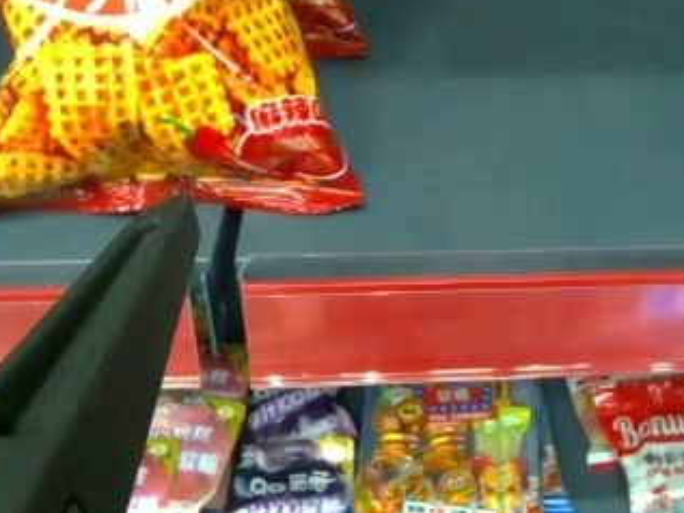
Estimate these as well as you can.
What's the distance to the spot at pixel (344, 369) from the camera position?

26.3 centimeters

Give me the depth of the spot at pixel (497, 361).

25.8 centimeters

From the camera, how far is the spot at pixel (620, 164)?

28.7 centimeters

